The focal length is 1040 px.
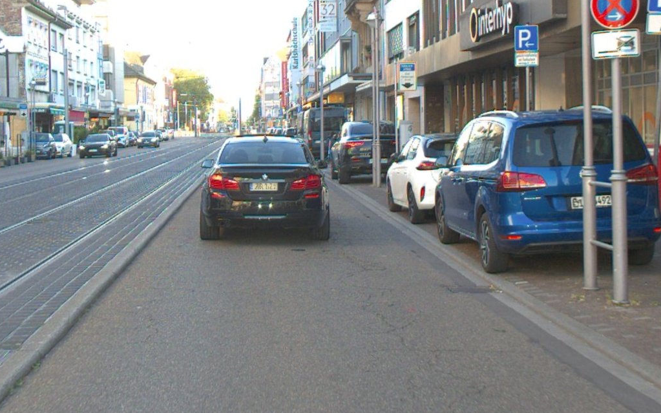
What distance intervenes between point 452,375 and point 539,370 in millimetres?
580

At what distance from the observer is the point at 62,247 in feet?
44.5

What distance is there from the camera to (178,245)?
1427 centimetres

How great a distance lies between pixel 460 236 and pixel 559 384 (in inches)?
314

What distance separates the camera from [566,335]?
27.7 ft

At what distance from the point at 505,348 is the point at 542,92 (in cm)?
1811

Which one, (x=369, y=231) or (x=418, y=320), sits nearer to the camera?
(x=418, y=320)

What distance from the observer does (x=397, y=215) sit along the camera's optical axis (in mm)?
19241

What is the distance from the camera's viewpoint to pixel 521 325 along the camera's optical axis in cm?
886

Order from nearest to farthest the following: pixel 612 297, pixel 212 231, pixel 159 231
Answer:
pixel 612 297, pixel 212 231, pixel 159 231

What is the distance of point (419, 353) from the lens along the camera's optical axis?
25.0 feet

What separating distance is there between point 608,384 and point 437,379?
42.2 inches

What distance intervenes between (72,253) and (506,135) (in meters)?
5.50

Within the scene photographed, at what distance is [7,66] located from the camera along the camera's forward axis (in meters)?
74.1

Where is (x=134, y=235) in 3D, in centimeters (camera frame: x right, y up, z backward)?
(-278, -40, -1475)

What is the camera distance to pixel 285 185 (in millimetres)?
13952

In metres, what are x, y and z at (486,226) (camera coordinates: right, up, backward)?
(1.79, -0.21, -12.19)

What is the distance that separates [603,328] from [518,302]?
4.82 ft

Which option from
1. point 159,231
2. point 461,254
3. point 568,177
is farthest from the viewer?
point 159,231

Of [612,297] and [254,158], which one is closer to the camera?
[612,297]

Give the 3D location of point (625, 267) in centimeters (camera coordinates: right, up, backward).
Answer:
(317, -62, -1155)

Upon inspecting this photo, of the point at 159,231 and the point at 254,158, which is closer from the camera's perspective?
the point at 254,158

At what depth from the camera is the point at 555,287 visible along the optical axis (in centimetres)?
1047
